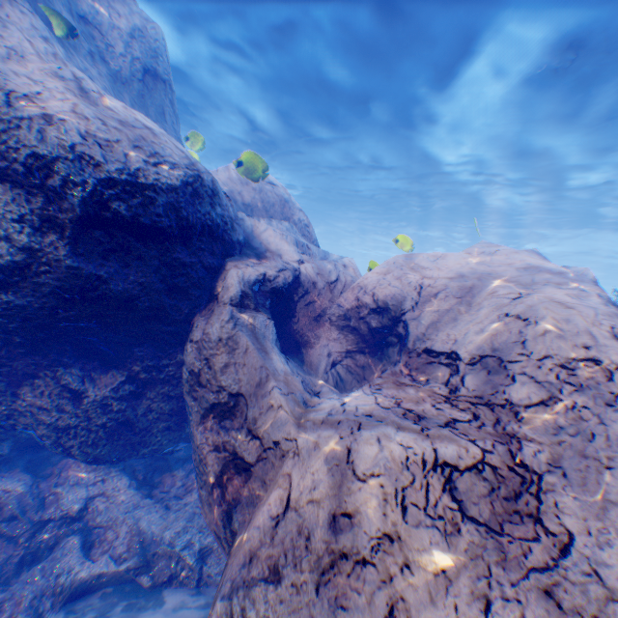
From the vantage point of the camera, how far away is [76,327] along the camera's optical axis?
4.38 metres

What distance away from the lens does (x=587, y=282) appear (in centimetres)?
429

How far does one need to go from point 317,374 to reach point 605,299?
410cm

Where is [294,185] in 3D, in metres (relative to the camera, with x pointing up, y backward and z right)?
(8.70, -21.83, -0.99)

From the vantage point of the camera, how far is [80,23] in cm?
609

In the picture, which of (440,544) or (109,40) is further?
(109,40)

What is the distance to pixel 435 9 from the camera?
24.8 feet

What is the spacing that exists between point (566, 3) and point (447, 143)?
6.47 metres

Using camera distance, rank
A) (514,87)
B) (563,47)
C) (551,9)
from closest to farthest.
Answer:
(551,9) < (563,47) < (514,87)

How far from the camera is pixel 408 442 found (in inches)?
120

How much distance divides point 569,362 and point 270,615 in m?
3.76

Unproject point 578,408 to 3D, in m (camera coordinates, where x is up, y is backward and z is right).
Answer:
(-0.98, -3.02, 2.63)

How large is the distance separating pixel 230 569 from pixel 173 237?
13.0 ft

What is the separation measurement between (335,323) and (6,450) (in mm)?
6014

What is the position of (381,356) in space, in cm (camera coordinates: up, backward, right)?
(-86, -558, 132)

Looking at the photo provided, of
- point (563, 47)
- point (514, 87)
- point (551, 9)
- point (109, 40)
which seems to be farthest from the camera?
point (514, 87)

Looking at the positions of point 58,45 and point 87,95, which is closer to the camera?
point 87,95

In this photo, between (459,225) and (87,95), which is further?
(459,225)

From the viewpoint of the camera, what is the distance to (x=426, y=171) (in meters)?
16.4

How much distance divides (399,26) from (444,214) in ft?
55.7

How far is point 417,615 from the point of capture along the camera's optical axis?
99.7 inches

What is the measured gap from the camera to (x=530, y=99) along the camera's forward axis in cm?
1009

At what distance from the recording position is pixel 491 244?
5836 mm
